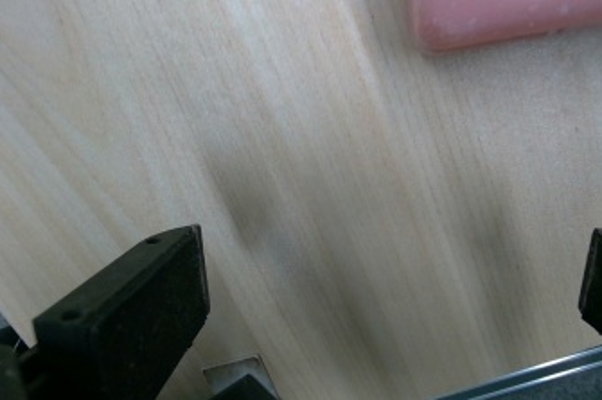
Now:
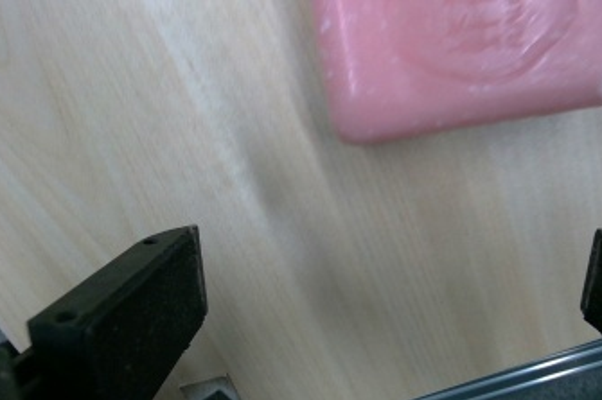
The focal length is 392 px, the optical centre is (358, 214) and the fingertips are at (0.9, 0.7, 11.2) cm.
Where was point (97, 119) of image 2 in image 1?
[108, 32]
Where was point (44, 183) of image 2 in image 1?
[42, 117]
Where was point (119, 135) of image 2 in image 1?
[135, 54]
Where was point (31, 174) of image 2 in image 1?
[26, 106]
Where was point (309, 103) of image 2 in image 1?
[372, 12]
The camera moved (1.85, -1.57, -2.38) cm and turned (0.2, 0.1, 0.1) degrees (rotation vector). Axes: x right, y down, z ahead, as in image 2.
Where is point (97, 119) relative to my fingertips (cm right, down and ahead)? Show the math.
Same point in image 1: (108, 32)
Lens distortion: small
Without the rotation = (108, 32) rotated by (-0.2, -0.1, -0.1) degrees = (107, 34)
Shift in y = 34 − 119 = -85 px
Pixels from centre = 34 − 214 = -180 px
Depth = (focal length × move down − pixels from centre × move ahead) / shift = (392 × (-1.57) − (-180) × (-2.38)) / (-85) = (-615.44 − 428.4) / (-85) = -1043.84 / (-85) = 12.3 cm
Right of the camera = (x − centre x) × depth / focal length = (97 − 358) × 12.3 / 392 = -8.2 cm
Down from the camera = (y − centre y) × depth / focal length = (119 − 214) × 12.3 / 392 = -3.0 cm
From the fingertips = (right, down, depth) − fingertips = (-8.2, -3.0, 12.3) − (0.9, 0.7, 11.2) = (-9.1, -3.7, 1.1) cm
Is that point where the fingertips would close? no
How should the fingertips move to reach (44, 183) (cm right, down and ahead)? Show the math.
Same point in image 1: (42, 117)
Lens distortion: small
Without the rotation = (42, 117) rotated by (-0.2, -0.1, -0.1) degrees = (41, 119)
Shift in y = 119 − 183 = -64 px
Pixels from centre = 119 − 214 = -95 px
Depth = (focal length × move down − pixels from centre × move ahead) / shift = (392 × (-1.57) − (-95) × (-2.38)) / (-64) = (-615.44 − 226.1) / (-64) = -841.54 / (-64) = 13.1 cm
Right of the camera = (x − centre x) × depth / focal length = (44 − 358) × 13.1 / 392 = -10.5 cm
Down from the camera = (y − centre y) × depth / focal length = (183 − 214) × 13.1 / 392 = -1.0 cm
From the fingertips = (right, down, depth) − fingertips = (-10.5, -1.0, 13.1) − (0.9, 0.7, 11.2) = (-11.4, -1.7, 1.9) cm
Is that point where the fingertips would close? no
